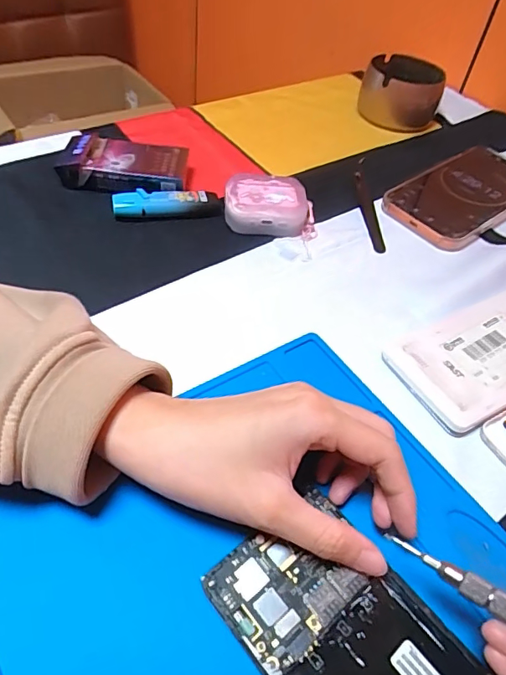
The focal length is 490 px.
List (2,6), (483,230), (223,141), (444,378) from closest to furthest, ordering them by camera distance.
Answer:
1. (444,378)
2. (483,230)
3. (223,141)
4. (2,6)

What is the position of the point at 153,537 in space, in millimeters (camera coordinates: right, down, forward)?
(-47, 95, 233)

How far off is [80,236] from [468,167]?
36.3 cm

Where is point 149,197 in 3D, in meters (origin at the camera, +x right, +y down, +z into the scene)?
(-0.081, -0.110, 0.386)

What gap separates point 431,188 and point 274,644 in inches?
15.15

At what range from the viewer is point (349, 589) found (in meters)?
0.22

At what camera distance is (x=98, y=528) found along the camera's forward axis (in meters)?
0.23

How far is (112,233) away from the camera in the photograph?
0.39 m

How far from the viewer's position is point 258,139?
53.5cm

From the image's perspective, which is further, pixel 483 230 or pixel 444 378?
pixel 483 230

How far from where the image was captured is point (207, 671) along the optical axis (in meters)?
0.20

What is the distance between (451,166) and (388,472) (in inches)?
14.10

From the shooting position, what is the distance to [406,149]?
1.731 ft

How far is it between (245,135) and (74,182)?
20.7cm

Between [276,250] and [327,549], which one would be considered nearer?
[327,549]

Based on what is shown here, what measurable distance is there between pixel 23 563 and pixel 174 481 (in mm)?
80

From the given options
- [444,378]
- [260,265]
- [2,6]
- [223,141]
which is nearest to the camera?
[444,378]

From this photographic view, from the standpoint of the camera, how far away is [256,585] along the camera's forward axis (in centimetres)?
21.6

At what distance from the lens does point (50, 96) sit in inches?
40.51

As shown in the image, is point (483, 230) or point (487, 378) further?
point (483, 230)

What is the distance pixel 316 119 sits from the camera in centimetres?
55.3

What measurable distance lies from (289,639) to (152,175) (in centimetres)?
33.5

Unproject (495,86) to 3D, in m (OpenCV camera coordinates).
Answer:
(0.347, -0.359, 0.702)
